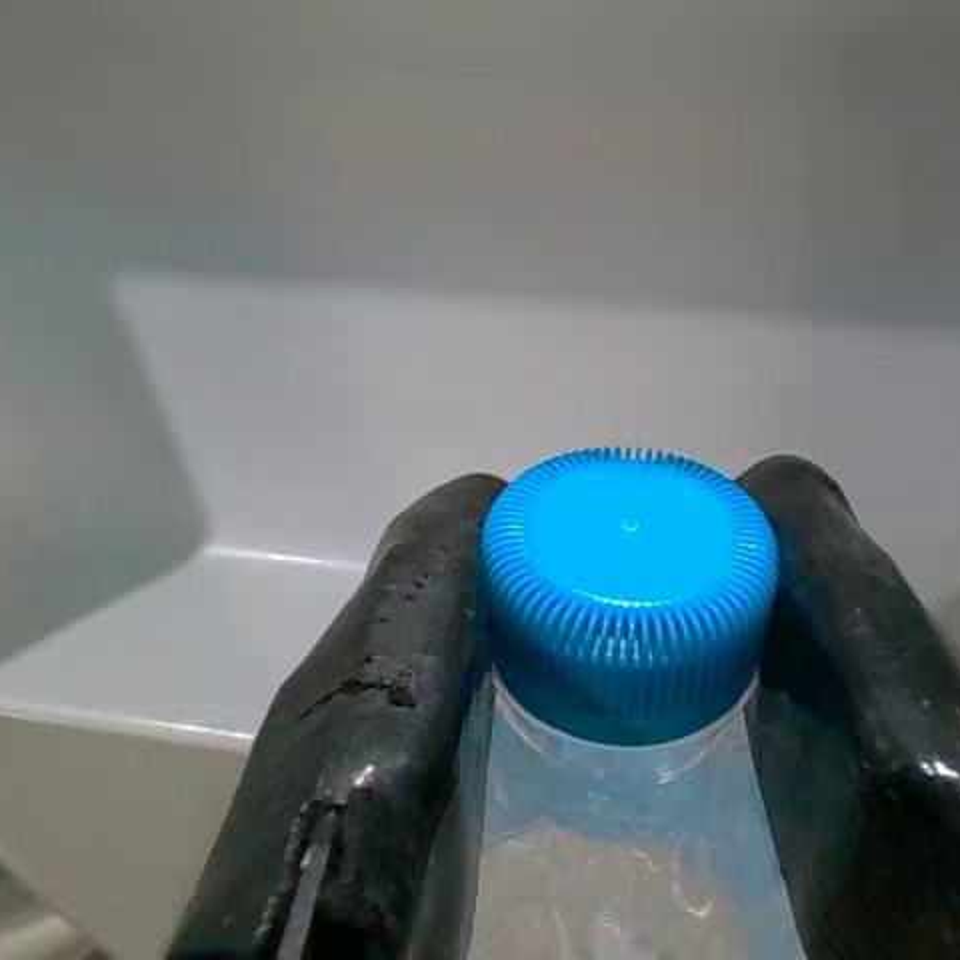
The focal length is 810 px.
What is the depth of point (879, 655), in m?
0.063
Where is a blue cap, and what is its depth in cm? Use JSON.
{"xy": [629, 559], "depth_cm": 7.6}
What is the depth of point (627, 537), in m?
0.079
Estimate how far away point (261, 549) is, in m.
0.266
